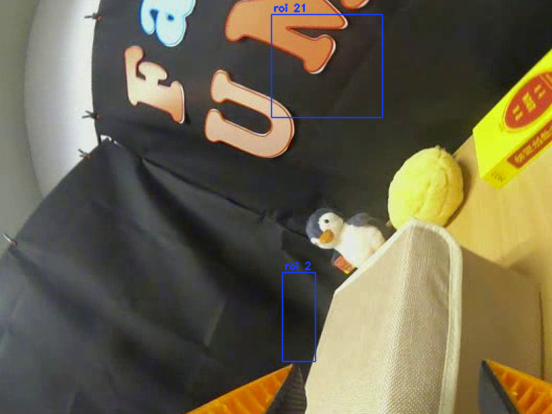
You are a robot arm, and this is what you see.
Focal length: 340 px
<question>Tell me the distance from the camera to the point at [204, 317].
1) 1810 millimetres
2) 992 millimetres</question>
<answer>2</answer>
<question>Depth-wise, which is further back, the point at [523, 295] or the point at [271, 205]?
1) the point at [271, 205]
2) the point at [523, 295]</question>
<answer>1</answer>
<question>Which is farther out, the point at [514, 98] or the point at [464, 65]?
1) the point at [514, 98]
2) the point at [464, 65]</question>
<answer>2</answer>
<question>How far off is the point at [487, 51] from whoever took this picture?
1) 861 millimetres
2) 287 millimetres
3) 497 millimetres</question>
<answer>3</answer>
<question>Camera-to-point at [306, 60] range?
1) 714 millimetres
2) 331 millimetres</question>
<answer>1</answer>
